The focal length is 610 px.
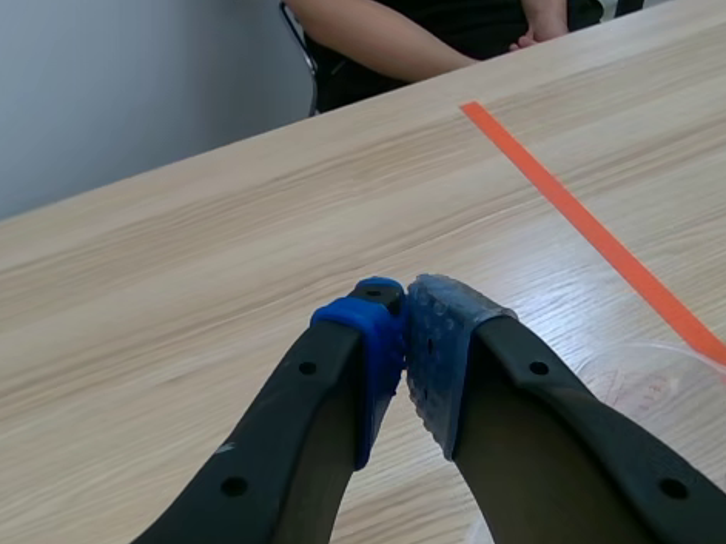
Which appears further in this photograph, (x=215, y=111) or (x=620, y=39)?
(x=215, y=111)

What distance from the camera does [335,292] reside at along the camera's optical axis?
473mm

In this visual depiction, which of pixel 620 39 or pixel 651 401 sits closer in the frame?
pixel 651 401

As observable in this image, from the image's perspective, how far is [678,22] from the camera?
691 mm

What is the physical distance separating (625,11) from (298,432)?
70.13 inches

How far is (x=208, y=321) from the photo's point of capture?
0.467 meters

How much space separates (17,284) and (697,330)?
0.537m

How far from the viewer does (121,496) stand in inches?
14.94

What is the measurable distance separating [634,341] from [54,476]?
40.0 centimetres

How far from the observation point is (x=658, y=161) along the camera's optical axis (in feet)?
1.759

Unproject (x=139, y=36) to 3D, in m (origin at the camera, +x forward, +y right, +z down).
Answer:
(0.850, -0.316, -0.333)

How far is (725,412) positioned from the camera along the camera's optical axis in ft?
1.003

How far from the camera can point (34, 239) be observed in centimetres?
55.0

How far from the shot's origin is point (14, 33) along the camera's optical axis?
696mm

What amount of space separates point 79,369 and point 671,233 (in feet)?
1.537

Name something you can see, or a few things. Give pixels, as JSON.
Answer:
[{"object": "clear cup", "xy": [692, 402]}]

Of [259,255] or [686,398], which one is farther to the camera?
[259,255]

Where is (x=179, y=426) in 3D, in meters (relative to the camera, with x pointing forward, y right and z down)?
(0.409, -0.125, 0.105)
